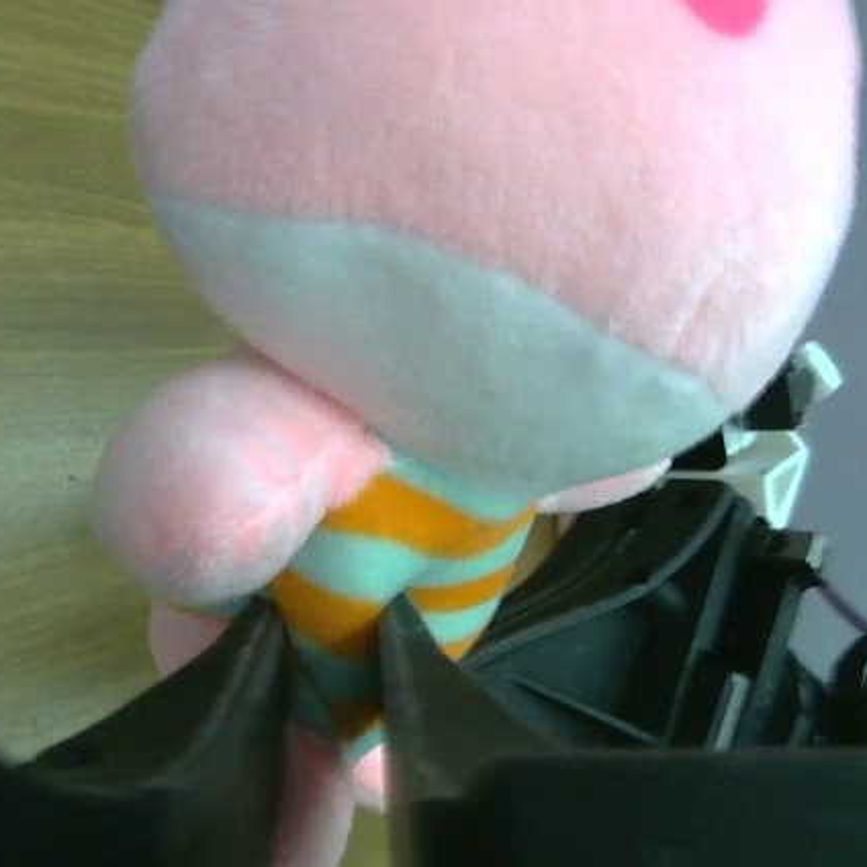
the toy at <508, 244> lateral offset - right 2.1 cm
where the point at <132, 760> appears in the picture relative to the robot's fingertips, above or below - below
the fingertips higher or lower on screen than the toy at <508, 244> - lower
